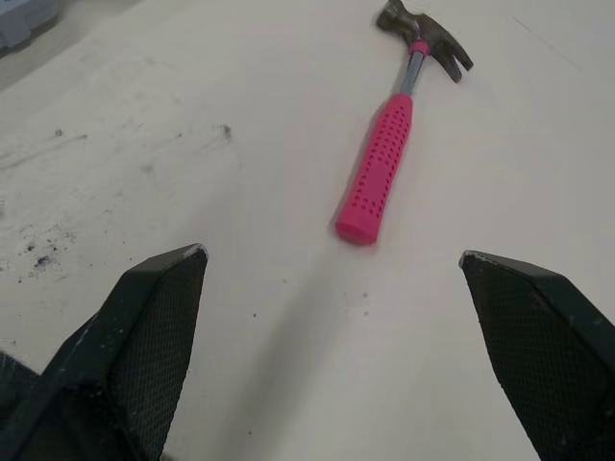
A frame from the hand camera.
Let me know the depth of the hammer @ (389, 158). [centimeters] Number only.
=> 20.5
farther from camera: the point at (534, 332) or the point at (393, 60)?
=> point at (393, 60)
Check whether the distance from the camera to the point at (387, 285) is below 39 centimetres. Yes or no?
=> Yes.
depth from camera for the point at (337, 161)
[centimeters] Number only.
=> 20.7
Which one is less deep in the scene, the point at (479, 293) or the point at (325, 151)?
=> point at (479, 293)
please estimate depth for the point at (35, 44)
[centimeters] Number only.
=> 18.2
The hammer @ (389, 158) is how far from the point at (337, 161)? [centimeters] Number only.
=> 2.8
